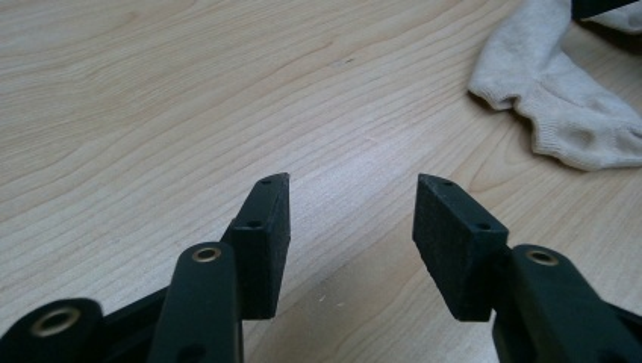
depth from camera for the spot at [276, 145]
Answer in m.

Roughly 0.165 m.

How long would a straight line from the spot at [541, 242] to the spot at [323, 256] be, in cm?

9.8 cm

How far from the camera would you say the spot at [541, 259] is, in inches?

I'd estimate 2.6 in.

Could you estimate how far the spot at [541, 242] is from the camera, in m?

That's 0.146 m.

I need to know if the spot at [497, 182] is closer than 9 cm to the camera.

No

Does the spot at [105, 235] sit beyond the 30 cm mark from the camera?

No

